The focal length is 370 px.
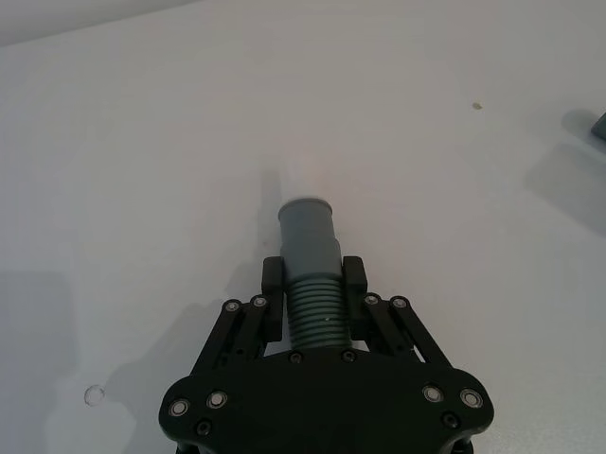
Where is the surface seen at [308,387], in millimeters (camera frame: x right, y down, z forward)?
(2, 41, 96)

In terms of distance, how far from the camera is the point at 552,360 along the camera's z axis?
18.1 cm

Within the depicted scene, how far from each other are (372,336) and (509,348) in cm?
8.6

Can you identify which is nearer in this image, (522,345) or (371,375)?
(371,375)

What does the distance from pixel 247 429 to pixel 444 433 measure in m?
0.045

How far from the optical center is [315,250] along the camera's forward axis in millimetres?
166

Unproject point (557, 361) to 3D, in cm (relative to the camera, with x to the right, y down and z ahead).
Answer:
(12.6, 6.6, 18.2)

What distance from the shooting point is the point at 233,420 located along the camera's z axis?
0.289 ft

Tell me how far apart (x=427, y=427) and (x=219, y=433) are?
0.048 metres

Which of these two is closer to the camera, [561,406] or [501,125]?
[561,406]

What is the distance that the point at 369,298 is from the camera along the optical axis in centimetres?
14.7

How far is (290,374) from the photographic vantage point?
100mm

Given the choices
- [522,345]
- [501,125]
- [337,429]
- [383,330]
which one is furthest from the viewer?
[501,125]

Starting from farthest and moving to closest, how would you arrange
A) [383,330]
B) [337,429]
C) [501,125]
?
[501,125]
[383,330]
[337,429]

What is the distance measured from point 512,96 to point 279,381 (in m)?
0.269

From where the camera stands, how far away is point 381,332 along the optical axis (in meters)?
0.130

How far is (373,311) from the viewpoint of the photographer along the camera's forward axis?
141mm

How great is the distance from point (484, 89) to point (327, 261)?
7.62 inches

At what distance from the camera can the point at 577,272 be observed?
20.8 centimetres

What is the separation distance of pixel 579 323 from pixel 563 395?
41 millimetres

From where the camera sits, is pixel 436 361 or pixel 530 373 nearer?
pixel 436 361

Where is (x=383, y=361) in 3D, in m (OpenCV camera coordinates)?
(0.023, 0.038, 0.105)

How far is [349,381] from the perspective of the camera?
97 mm
